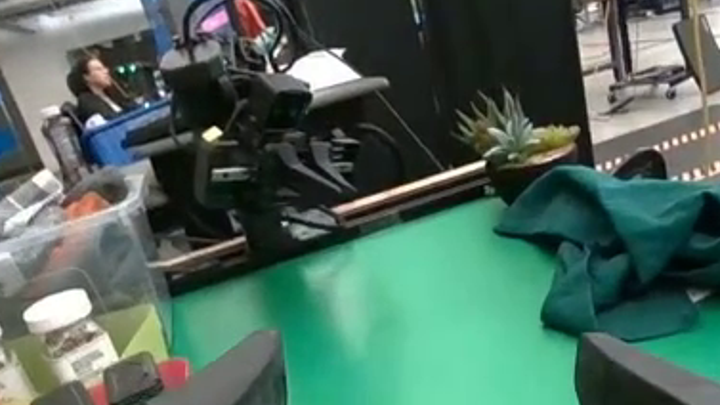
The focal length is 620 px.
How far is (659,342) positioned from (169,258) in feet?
1.98

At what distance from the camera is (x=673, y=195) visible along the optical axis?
44.7cm

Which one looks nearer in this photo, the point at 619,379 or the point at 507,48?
the point at 619,379

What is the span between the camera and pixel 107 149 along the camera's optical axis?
6.481 ft

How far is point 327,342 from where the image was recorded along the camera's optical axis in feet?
1.72

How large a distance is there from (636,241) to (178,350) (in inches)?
16.50

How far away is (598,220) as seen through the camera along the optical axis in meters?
0.50

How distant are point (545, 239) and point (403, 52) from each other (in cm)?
206.5

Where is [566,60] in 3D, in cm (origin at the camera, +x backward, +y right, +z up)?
(-250.9, 83.1, 56.7)

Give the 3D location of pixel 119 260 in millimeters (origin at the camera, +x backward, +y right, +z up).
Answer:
(-574, -222, -55)

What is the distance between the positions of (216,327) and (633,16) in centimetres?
540.3

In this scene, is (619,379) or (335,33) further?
(335,33)

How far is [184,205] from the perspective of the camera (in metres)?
1.06

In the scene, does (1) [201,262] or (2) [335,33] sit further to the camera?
(2) [335,33]

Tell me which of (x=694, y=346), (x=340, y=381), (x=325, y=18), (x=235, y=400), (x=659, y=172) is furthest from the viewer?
(x=325, y=18)

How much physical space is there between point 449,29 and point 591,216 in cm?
211.1

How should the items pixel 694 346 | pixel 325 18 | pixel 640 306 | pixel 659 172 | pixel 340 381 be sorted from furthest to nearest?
pixel 325 18 > pixel 659 172 > pixel 340 381 > pixel 640 306 > pixel 694 346

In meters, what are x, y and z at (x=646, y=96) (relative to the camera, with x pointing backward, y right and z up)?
(-4.870, 2.258, 0.828)

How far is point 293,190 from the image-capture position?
57.6 centimetres

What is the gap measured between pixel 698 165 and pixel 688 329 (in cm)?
319.7

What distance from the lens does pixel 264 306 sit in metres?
0.64

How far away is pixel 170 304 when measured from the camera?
0.71m

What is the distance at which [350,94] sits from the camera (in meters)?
1.15
